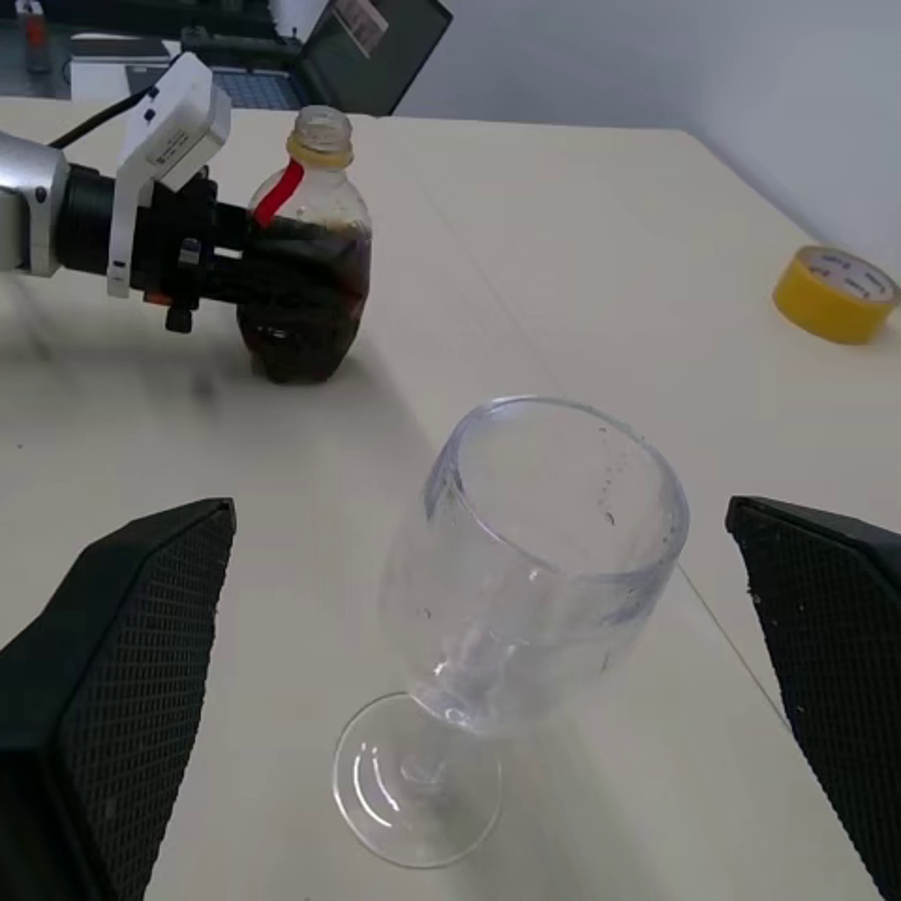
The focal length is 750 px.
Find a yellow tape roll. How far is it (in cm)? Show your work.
Pixel: (832, 291)
Edge pixels: (786, 268), (883, 322)
Size in pixels = √((883 - 786)² + (322 - 268)²) = 111 px
Physical size ≈ 8.5 cm
Depth = focal length × physical size / size in pixels = 750 × 8.5 / 111 = 57.4 cm
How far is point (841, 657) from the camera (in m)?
0.078
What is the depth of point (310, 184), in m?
0.357
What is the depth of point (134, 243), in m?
0.343
